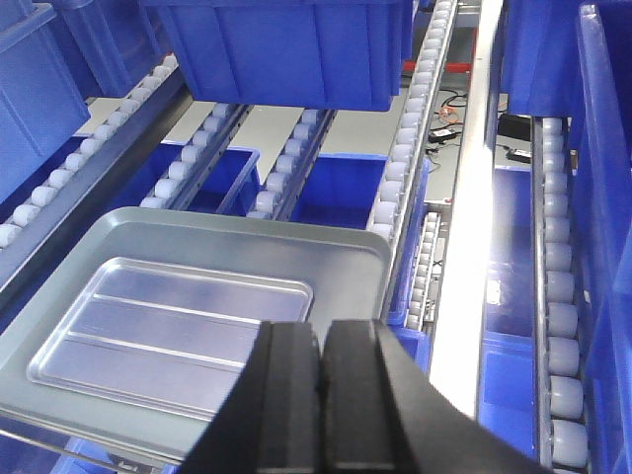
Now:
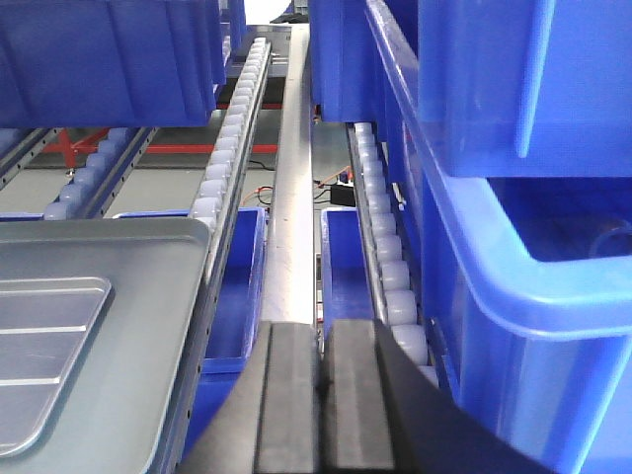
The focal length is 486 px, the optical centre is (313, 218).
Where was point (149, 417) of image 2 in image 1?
hidden
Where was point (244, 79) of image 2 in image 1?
[431, 37]
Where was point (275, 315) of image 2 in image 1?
[445, 349]
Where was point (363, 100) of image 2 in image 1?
[558, 93]
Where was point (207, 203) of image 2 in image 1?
[387, 208]
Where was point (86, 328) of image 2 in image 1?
hidden
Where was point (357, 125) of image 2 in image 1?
[546, 121]
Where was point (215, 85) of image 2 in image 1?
[401, 65]
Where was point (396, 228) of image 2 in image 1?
[572, 261]
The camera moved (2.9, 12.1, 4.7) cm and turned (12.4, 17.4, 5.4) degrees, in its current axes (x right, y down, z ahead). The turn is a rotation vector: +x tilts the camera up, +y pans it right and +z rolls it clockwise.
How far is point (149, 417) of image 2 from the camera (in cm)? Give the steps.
In image 1: hidden, so can't triangulate
Depth by eye ~ 28.6 cm
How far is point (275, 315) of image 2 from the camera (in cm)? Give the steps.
In image 1: (445, 349)
Lens distortion: small
With the camera's turn undone = (445, 349) rotated by (-12.4, -17.4, -5.4) degrees = (316, 456)
Parallax in y = 456 - 315 = 141 px
Pixels from centre = 456 - 218 = 238 px
Depth = (focal length * move down - pixels from centre * move ahead) / parallax = (486 * 12.1 - 238 * 4.7) / 141 = (5880.6 - 1118.6) / 141 = 4762 / 141 = 33.8 cm
